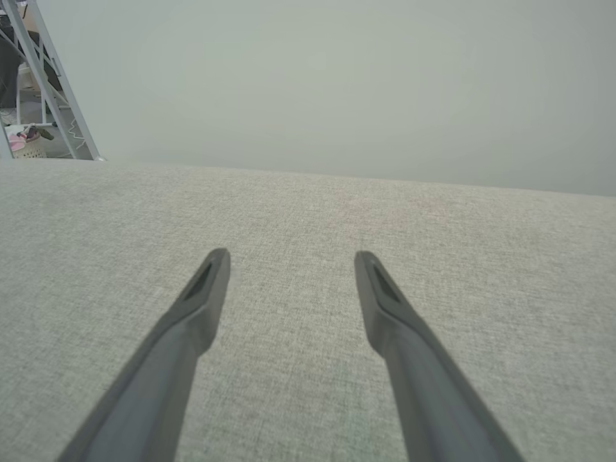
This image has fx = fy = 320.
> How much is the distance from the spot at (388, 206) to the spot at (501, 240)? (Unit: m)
0.079m
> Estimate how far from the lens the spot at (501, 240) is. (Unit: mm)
214mm
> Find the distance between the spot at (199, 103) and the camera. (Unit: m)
0.545m
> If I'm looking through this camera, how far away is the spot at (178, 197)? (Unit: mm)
270mm
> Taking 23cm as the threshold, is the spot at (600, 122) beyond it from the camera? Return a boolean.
True
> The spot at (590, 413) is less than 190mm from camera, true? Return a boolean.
True
